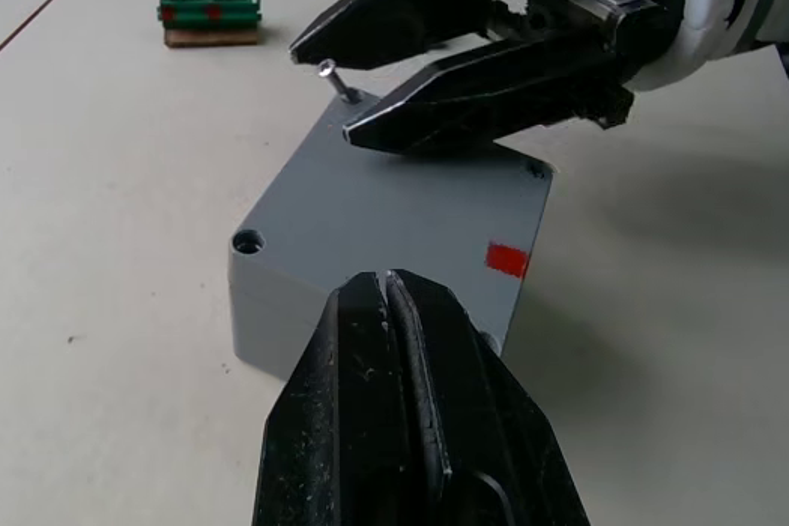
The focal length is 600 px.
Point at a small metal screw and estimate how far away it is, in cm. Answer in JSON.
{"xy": [325, 71], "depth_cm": 17.0}
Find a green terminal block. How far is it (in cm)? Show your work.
Location: (215, 18)
Opposite edges: (158, 12), (259, 12)
Span in pixels = 259 - 158 = 101 px
Physical span: about 4.7 cm
Distance from the camera = focal length * physical span / span in pixels = 600 * 4.7 / 101 = 27.9 cm
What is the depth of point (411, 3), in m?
0.196
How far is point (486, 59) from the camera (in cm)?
15.4
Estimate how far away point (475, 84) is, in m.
0.154
